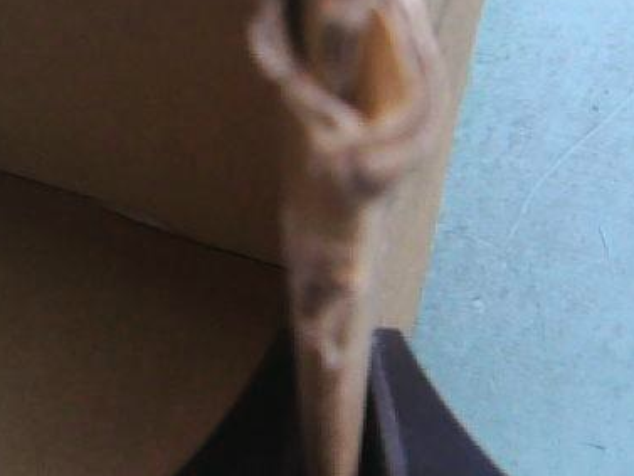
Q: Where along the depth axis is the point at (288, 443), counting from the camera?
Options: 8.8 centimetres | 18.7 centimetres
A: 8.8 centimetres
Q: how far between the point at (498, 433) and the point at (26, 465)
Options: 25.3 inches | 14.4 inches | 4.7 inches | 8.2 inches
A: 4.7 inches
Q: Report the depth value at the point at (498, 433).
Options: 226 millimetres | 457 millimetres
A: 226 millimetres
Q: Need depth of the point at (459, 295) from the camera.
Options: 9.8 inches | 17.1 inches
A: 9.8 inches
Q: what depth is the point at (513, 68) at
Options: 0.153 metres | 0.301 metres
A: 0.301 metres
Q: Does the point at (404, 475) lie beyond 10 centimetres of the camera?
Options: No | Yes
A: No
